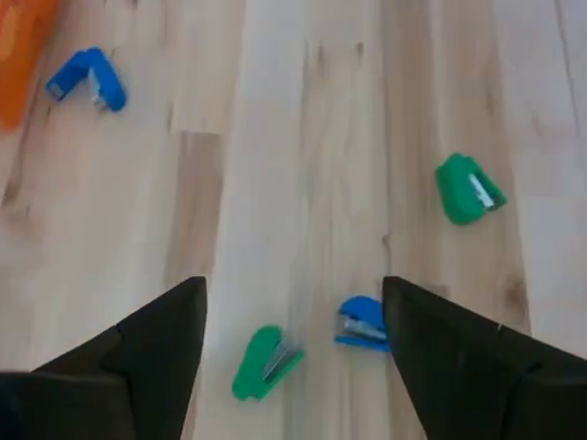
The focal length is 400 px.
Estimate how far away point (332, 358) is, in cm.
20.8
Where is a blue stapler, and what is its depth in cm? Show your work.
Pixel: (362, 331)
Edges: (362, 346), (368, 297)
Span in pixels = √((368 − 362)² + (346 − 297)²) = 49 px
Actual span ≈ 2.4 cm
Depth = focal length × actual span / span in pixels = 400 × 2.4 / 49 = 19.6 cm
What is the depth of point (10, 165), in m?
0.242
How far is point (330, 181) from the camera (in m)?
0.238
